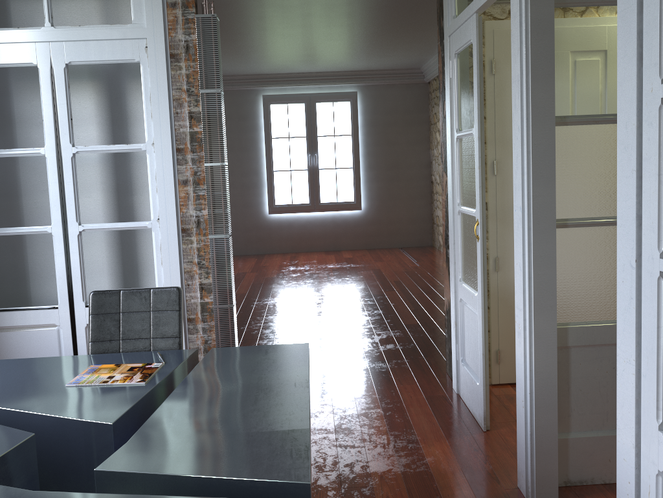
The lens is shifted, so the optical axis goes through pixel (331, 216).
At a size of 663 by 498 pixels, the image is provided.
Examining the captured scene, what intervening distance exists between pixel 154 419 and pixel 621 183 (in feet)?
5.20

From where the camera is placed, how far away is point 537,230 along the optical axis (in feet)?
7.62

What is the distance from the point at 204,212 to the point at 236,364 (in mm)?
1113

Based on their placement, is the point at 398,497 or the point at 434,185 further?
the point at 434,185

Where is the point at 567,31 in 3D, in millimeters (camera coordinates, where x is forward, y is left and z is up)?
(2371, -976, 766)

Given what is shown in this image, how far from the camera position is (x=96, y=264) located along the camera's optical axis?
3.56 m

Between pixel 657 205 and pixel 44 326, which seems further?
pixel 44 326

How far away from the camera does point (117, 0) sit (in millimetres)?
3431

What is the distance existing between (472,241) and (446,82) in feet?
3.29

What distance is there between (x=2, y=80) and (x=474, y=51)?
9.03ft

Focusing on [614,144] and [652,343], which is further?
[614,144]

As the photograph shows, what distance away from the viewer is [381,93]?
969 cm

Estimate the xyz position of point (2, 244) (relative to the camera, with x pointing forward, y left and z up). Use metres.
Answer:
(3.53, 2.03, -0.17)

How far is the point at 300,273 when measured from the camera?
7.85 m

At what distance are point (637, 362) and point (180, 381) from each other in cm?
169

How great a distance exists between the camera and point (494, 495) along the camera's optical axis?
2.48m

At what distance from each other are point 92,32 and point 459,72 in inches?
80.0

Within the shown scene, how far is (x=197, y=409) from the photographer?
1913 millimetres

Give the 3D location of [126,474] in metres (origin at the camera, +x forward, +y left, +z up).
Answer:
(1.53, 0.55, -0.69)

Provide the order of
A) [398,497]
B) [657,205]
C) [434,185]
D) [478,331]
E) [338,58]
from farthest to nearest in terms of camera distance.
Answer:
[434,185], [338,58], [478,331], [398,497], [657,205]

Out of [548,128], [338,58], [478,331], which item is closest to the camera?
[548,128]

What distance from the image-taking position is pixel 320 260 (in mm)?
8855

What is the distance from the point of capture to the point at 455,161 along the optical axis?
339 centimetres
